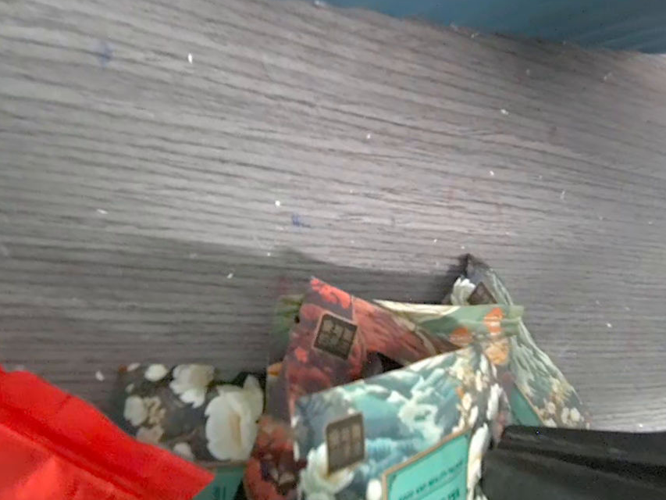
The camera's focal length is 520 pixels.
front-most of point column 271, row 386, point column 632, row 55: point column 271, row 386
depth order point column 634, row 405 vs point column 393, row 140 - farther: point column 634, row 405
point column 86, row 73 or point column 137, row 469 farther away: point column 86, row 73
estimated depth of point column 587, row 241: 18.9 cm
